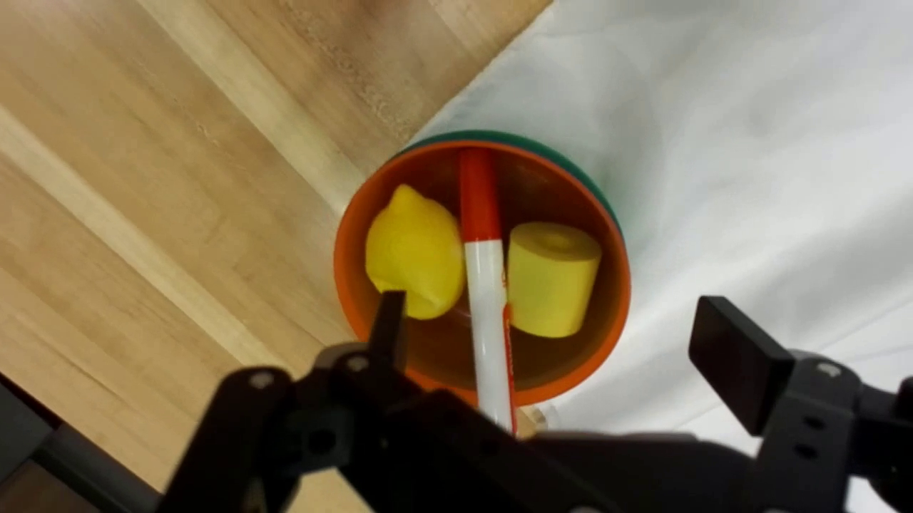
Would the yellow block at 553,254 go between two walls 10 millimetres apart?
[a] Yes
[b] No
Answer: [b] No
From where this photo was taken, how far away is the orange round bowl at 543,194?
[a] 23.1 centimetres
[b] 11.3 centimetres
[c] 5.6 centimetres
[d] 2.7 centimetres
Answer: [a] 23.1 centimetres
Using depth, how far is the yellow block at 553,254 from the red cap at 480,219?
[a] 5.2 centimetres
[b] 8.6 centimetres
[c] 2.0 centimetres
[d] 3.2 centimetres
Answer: [d] 3.2 centimetres
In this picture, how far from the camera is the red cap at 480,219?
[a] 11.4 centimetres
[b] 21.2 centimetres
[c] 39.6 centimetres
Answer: [b] 21.2 centimetres
